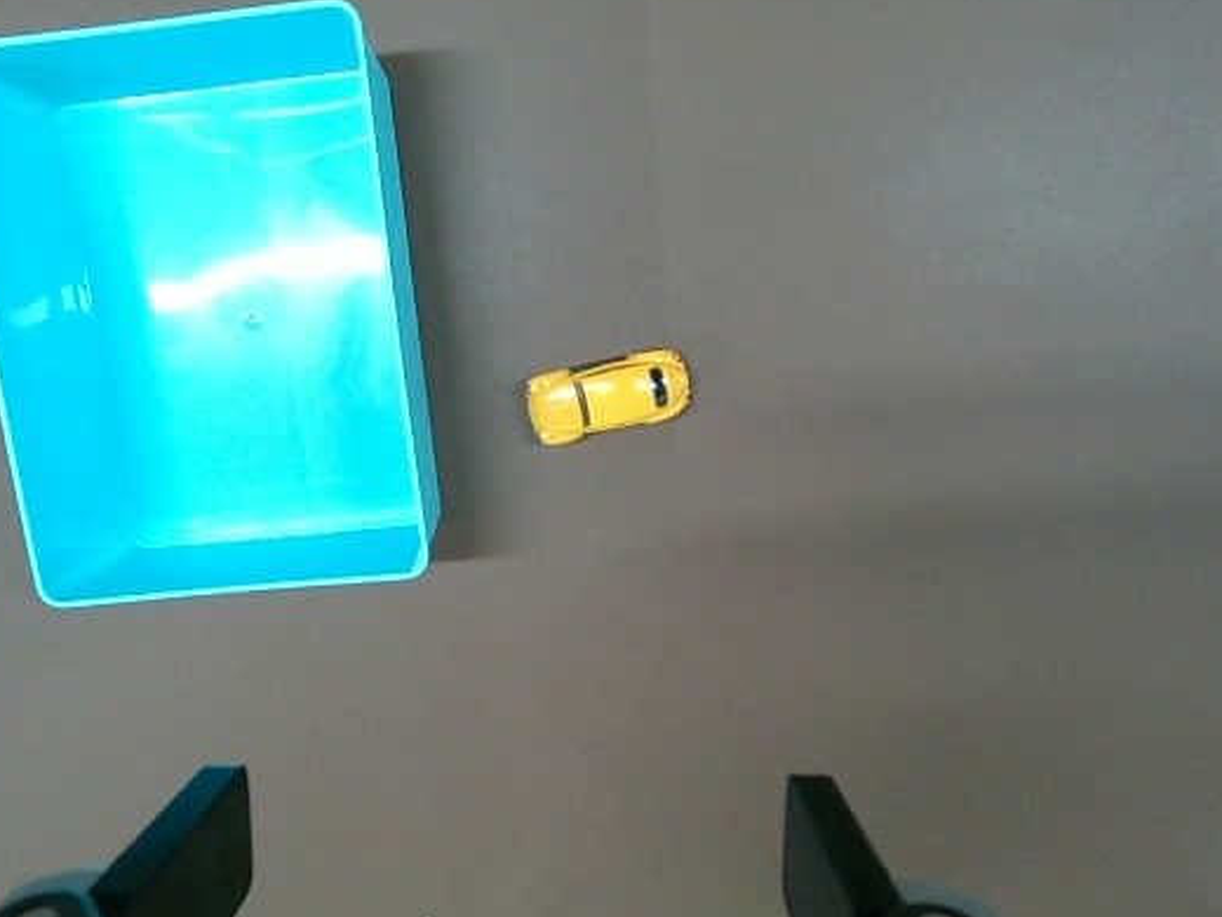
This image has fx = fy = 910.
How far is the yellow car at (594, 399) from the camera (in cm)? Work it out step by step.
Actual span ≈ 10.5 cm
Edges: (529, 413), (687, 380)
Span in pixels = √((687 - 529)² + (413 - 380)²) = 161 px
Depth = focal length × actual span / span in pixels = 910 × 10.5 / 161 = 59.3 cm
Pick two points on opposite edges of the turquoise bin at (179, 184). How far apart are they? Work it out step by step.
Actual span ≈ 32.6 cm
Edges: (152, 22), (222, 591)
Span in pixels = √((222 - 152)² + (591 - 22)²) = 573 px
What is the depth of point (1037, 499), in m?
0.619
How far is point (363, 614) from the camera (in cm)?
64.7
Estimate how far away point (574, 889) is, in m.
0.681
